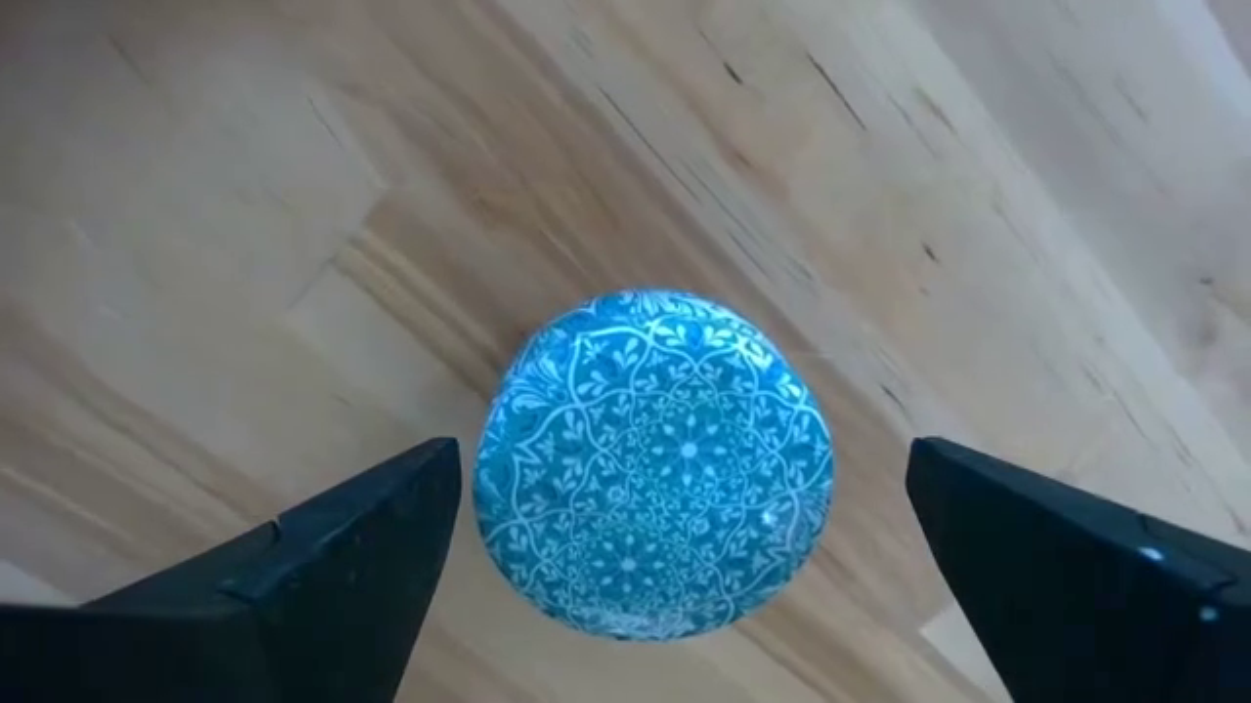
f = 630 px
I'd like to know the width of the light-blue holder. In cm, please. 6.1
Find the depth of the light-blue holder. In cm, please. 10.4
